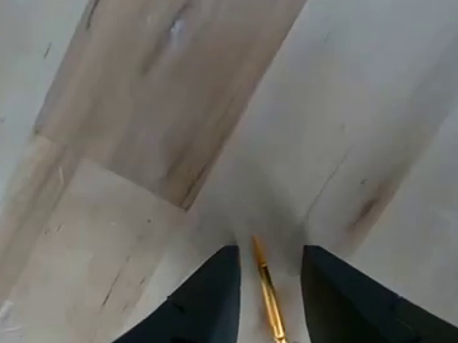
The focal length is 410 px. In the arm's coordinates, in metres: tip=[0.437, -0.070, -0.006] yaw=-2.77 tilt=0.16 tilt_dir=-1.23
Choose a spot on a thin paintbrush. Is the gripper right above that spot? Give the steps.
Thin paintbrush: at (275, 327)
Where the gripper would land: (275, 258)
Gap right in the image ~ 0.001 m
Gap up in the image ~ -0.021 m
Image right, in the arm's axes = (cos(yaw), sin(yaw)) = (cos(-2.77), sin(-2.77)) = (-0.932, -0.363)
Image up, in the arm's axes = (-sin(yaw), cos(yaw)) = (0.363, -0.932)
Move = gap right * image right + gap up * image up = 0.001 * (-0.932, -0.363) + (-0.021) * (0.363, -0.932) = (-0.009, 0.019) m
Target = tip + move = (0.437, -0.070) + (-0.009, 0.019) = (0.428, -0.051) m
Length of the move = sqrt((-0.009)**2 + 0.019**2) = 0.021 m
Lined up (within 0.02 m)? 0.021 >= 0.02, so no
